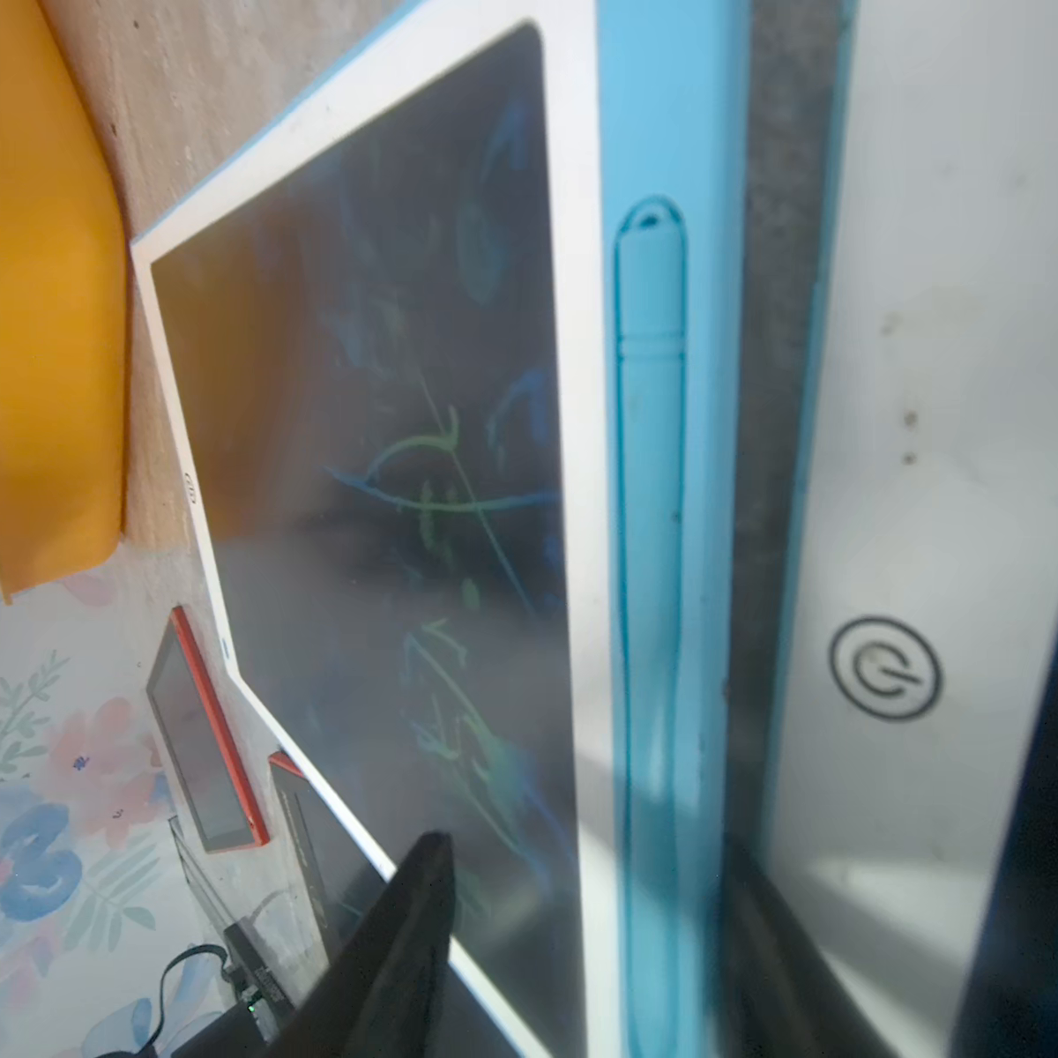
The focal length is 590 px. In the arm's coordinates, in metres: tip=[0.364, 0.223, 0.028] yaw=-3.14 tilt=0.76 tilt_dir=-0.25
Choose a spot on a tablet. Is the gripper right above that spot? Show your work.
Tablet: at (383, 277)
Spot straight below the gripper: (610, 850)
Error right in the picture ≈ -0.057 m
Error up in the picture ≈ 0.085 m
Picture right, in the arm's axes = (cos(yaw), sin(yaw)) = (cos(-3.14), sin(-3.14)) = (-1.000, -0.002)
Picture up, in the arm's axes = (-sin(yaw), cos(yaw)) = (0.002, -1.000)
Move = error right × picture right + error up × picture up = -0.057 × (-1.000, -0.002) + 0.085 × (0.002, -1.000) = (0.057, -0.085) m
Goal = tip + move = (0.364, 0.223) + (0.057, -0.085) = (0.421, 0.138) m
Length of the move = √(0.057² + (-0.085)²) = 0.102 m
Lined up (within 0.02 m)? 0.102 ≥ 0.02, so no
